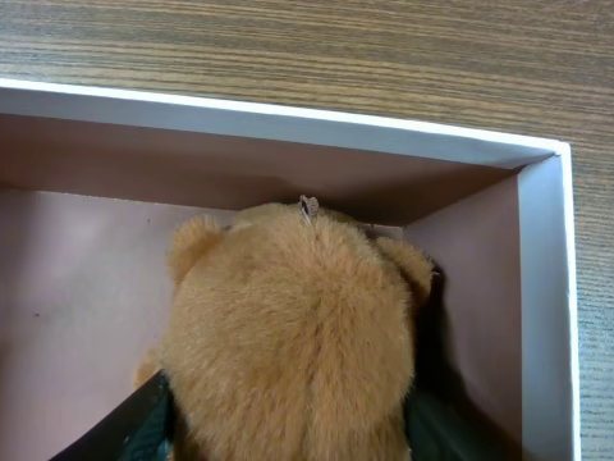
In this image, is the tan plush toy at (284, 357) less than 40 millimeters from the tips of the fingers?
yes
